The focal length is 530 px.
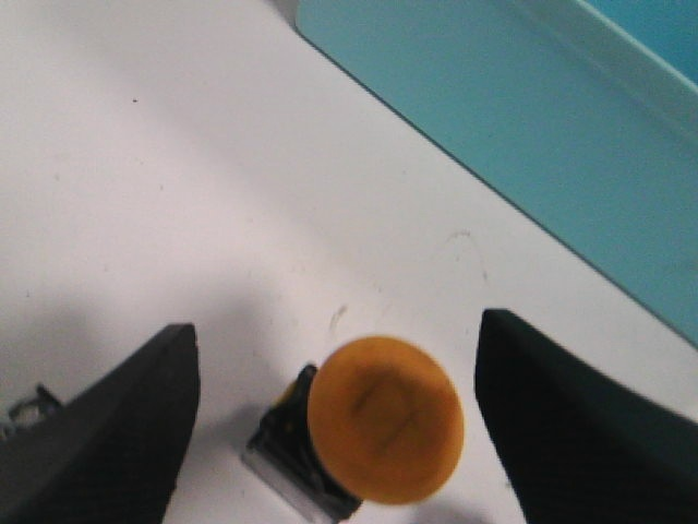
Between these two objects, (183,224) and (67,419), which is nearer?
(67,419)

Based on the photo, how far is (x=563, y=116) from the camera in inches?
8.86

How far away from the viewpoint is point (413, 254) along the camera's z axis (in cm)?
24.5

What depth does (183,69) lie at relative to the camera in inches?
10.04

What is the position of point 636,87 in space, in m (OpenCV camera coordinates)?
(0.106, -0.055, 0.200)

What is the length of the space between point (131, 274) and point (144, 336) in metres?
0.025

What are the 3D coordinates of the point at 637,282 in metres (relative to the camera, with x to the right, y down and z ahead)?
(0.142, 0.022, 0.265)

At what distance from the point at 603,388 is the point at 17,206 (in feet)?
0.664

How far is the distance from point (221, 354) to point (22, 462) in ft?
0.422

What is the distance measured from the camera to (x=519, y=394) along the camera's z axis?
99 millimetres

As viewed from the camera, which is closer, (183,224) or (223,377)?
(223,377)

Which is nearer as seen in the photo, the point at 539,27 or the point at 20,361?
the point at 20,361

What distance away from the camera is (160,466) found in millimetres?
98

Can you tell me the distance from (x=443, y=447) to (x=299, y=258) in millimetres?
120

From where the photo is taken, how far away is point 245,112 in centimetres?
25.5

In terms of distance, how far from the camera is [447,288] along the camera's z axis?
0.242 metres

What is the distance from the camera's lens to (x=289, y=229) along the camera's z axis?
0.231 meters
